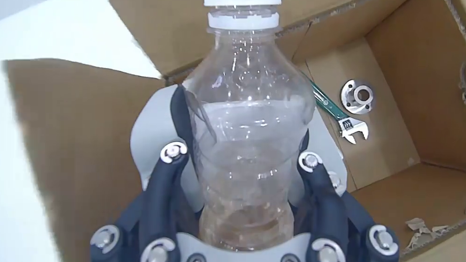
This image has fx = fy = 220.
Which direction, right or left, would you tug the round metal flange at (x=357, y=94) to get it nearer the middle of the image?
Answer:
left
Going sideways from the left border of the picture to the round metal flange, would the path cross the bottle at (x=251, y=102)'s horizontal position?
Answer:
yes
